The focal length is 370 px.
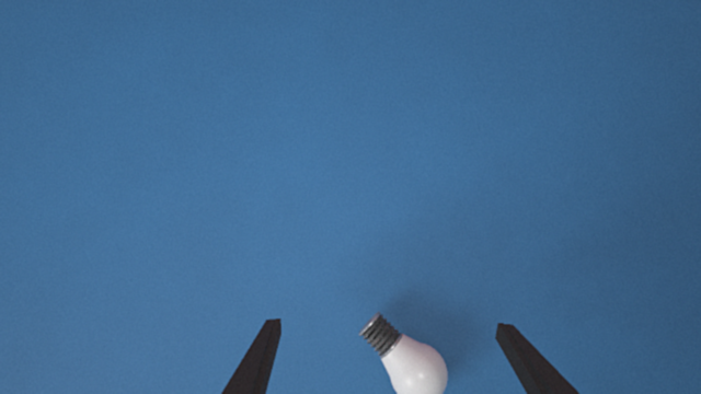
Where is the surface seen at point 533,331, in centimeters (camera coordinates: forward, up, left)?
(15.0, -5.4, -7.4)

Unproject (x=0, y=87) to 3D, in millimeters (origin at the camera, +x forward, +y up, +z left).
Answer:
(176, 52, 165)

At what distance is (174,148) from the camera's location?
16.9cm

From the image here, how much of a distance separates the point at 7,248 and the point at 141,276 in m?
0.059

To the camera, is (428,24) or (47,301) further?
(428,24)

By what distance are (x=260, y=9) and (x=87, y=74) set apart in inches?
3.48

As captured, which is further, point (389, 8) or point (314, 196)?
point (389, 8)

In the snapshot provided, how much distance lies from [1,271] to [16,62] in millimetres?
100

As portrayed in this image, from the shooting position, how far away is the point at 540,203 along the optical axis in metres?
0.164

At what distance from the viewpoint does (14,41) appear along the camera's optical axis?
18.2 centimetres

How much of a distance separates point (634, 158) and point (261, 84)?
0.175 m

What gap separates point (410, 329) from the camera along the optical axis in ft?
0.492

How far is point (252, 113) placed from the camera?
6.83 inches

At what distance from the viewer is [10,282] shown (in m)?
0.153

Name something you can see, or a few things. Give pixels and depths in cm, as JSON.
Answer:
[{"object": "bulb", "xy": [405, 359], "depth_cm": 13.0}]

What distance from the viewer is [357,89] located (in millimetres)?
177

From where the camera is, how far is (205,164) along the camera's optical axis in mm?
167
